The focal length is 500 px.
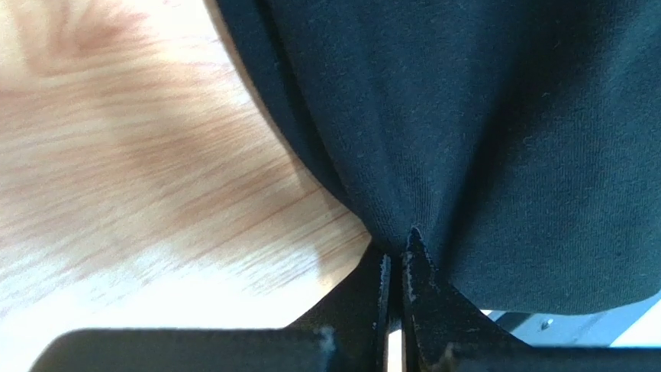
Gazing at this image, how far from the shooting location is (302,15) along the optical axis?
0.328 feet

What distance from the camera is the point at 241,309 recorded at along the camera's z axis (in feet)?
0.461

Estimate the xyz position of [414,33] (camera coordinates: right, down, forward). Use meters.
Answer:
(0.020, -0.036, 0.116)

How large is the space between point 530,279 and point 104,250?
0.433 feet

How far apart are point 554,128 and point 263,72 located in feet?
0.291

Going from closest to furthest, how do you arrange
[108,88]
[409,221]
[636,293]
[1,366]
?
[108,88], [1,366], [409,221], [636,293]

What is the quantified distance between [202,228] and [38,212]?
0.105ft

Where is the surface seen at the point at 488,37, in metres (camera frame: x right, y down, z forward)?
(0.042, -0.040, 0.127)

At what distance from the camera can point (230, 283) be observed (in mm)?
133

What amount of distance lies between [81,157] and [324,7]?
55mm

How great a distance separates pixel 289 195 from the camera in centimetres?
12.7

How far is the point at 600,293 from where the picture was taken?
17.8cm

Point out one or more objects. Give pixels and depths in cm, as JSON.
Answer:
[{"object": "cloth", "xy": [476, 79], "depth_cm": 13.2}]

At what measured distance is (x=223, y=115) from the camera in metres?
0.108

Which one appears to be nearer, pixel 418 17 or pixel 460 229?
pixel 418 17

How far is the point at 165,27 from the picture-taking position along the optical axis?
0.093 metres

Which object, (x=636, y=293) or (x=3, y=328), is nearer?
(x=3, y=328)

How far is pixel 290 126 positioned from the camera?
0.115 metres
